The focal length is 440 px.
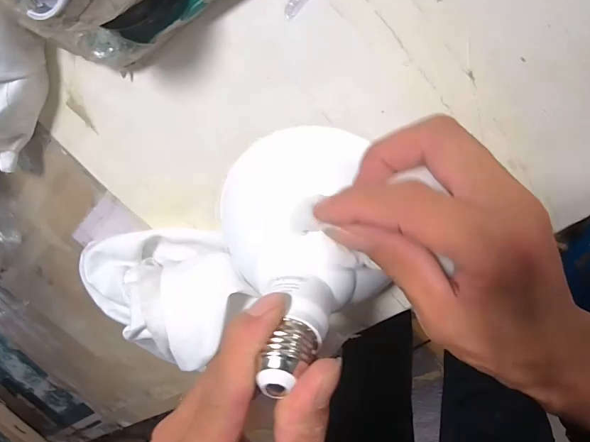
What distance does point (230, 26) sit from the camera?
212mm

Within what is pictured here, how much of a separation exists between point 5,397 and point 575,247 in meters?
0.91

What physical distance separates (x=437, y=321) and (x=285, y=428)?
7.7cm

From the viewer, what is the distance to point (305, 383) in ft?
0.51

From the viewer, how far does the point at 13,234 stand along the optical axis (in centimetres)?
33.7

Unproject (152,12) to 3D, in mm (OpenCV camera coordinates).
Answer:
(-69, -102, 187)

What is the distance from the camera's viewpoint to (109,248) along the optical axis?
0.28 metres

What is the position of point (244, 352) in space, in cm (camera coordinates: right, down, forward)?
(-2.0, 5.0, 16.1)

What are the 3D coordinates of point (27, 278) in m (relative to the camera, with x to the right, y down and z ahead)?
(-0.266, 0.049, 0.371)

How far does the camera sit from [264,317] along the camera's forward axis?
0.17m

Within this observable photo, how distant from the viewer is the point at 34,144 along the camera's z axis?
11.01 inches

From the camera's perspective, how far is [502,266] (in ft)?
0.47

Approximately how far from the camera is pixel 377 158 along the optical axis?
7.21 inches

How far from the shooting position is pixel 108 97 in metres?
0.25
